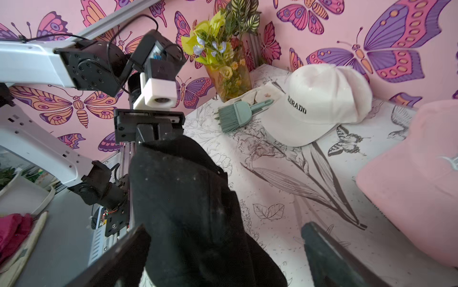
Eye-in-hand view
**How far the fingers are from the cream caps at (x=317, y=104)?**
About 0.366 m from the cream caps at (x=317, y=104).

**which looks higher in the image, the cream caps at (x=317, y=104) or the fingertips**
The cream caps at (x=317, y=104) is higher in the image.

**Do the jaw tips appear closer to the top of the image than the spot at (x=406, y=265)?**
Yes.

